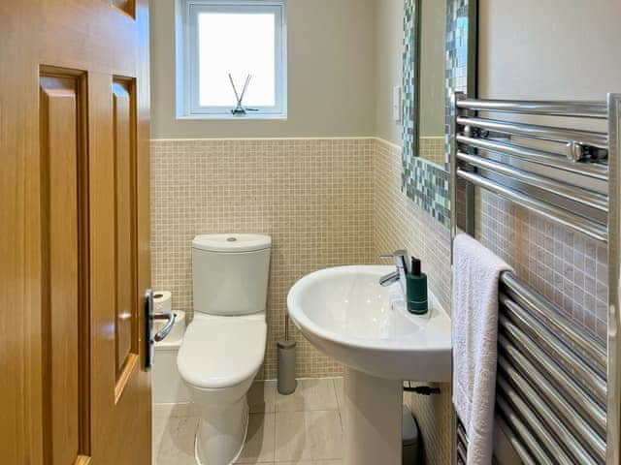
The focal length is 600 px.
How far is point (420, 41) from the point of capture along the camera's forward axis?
6.46 ft

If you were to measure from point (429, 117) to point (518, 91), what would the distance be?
0.72 meters

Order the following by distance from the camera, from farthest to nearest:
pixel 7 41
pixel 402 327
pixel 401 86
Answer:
pixel 401 86 > pixel 402 327 > pixel 7 41

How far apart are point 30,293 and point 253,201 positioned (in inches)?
93.3

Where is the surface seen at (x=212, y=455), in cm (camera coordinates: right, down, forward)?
(-40, 90, 239)

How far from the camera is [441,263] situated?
182cm

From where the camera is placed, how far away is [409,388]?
6.28 ft

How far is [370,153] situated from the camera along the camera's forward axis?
118 inches

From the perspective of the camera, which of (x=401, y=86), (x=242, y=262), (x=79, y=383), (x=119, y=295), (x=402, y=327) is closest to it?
(x=79, y=383)

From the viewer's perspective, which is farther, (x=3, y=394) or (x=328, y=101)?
(x=328, y=101)

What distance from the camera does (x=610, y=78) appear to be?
834 mm

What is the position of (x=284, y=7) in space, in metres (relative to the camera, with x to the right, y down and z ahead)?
(-0.13, -1.18, 3.10)

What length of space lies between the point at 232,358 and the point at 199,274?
0.60m

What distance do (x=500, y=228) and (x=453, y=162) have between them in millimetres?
174

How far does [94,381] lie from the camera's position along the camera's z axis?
2.77ft

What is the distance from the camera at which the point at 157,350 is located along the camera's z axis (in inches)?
111

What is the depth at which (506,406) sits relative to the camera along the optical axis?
0.99 metres

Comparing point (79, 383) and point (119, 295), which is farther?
point (119, 295)

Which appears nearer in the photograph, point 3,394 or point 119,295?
point 3,394

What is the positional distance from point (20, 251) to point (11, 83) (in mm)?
163

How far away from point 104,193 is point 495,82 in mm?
869

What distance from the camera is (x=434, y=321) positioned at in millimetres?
1717

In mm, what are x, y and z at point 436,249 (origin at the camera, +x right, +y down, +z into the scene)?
(396, 54, 1877)
